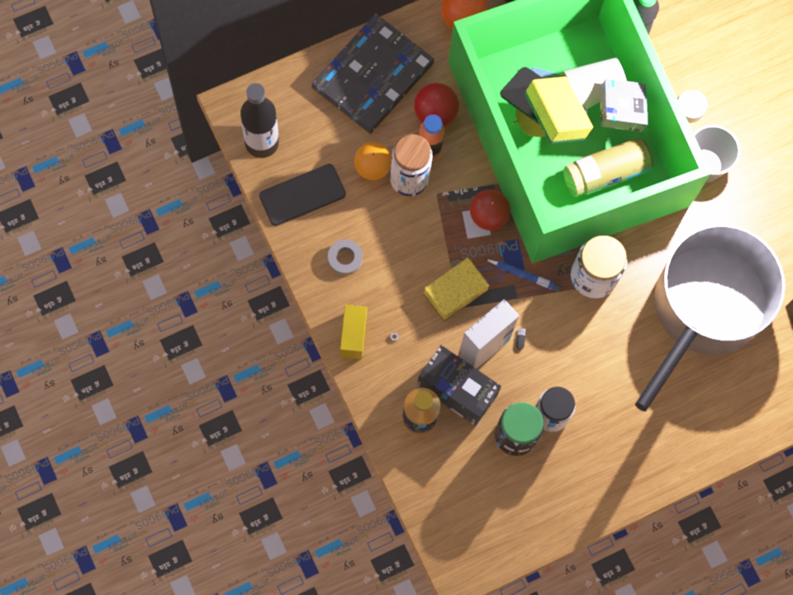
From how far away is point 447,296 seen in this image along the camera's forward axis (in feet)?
9.443

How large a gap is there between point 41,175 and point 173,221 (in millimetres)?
307

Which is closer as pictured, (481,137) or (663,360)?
(663,360)

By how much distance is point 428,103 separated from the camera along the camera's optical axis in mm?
2933

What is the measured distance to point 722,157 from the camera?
9.775ft

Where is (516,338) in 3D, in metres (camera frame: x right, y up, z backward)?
(0.205, -0.070, -2.893)

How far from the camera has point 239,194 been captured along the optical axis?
3.679 meters

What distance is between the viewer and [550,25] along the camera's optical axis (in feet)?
9.863

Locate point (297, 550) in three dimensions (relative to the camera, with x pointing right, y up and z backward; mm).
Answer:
(-202, -519, -3478)

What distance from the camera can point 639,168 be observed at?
9.618 ft

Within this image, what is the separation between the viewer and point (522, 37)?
301.2 centimetres

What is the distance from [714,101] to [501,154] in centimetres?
43.6

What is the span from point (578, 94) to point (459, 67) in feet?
0.698

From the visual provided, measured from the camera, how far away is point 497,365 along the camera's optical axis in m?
2.884

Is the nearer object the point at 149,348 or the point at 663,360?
the point at 663,360

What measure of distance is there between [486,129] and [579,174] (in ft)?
0.581

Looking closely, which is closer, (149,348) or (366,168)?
(366,168)

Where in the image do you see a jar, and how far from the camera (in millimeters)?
[519, 429], 2741 millimeters
